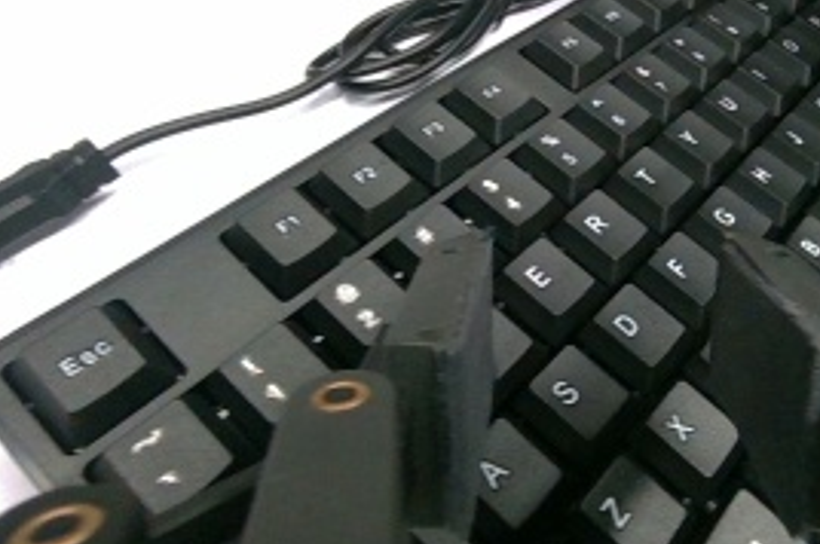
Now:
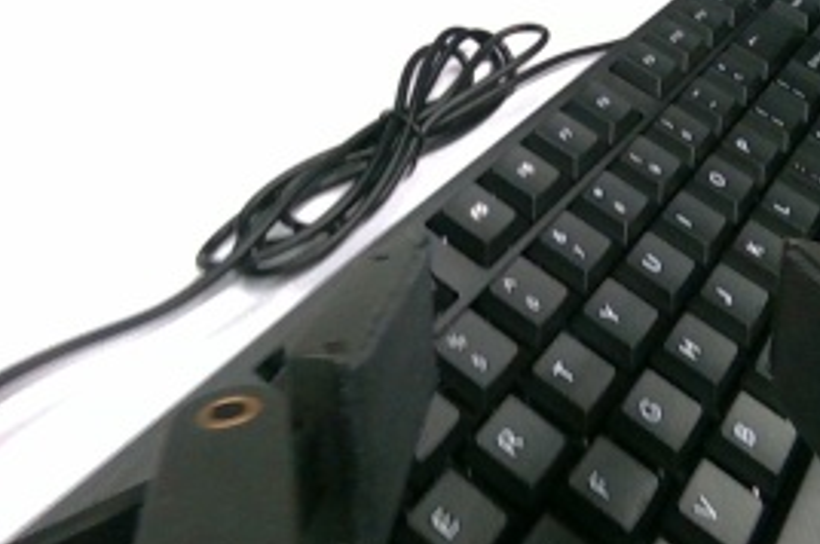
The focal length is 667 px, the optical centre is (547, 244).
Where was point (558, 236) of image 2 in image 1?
[638, 69]
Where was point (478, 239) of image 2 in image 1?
[565, 62]
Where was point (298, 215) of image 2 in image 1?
[391, 44]
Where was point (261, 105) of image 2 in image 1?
out of view
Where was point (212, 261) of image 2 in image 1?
[317, 70]
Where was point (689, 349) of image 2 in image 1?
[756, 172]
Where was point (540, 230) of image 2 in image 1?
[620, 66]
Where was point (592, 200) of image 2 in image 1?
[670, 45]
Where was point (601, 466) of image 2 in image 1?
[671, 248]
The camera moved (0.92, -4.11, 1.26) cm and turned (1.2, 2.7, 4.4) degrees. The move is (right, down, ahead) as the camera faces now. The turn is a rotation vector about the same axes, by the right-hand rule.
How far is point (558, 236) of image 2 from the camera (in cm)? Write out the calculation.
Same point in image 1: (638, 69)
Lens distortion: small
Corrected for the turn = (638, 69) rotated by (-1.2, -2.7, -4.4) degrees = (593, 79)
Parallax in y = 79 - 236 = -157 px
Pixels from centre = 79 - 244 = -165 px
Depth = (focal length × move down - pixels from centre × move ahead) / parallax = (667 × (-4.11) - (-165) × 1.26) / (-157) = (-2741.37 - (-207.9)) / (-157) = -2533.47 / (-157) = 16.1 cm
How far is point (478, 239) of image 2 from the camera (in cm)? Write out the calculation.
Same point in image 1: (565, 62)
Lens distortion: small
Corrected for the turn = (565, 62) rotated by (-1.2, -2.7, -4.4) degrees = (520, 77)
Parallax in y = 77 - 239 = -162 px
Pixels from centre = 77 - 244 = -167 px
Depth = (focal length × move down - pixels from centre × move ahead) / parallax = (667 × (-4.11) - (-167) × 1.26) / (-162) = (-2741.37 - (-210.42)) / (-162) = -2530.95 / (-162) = 15.6 cm
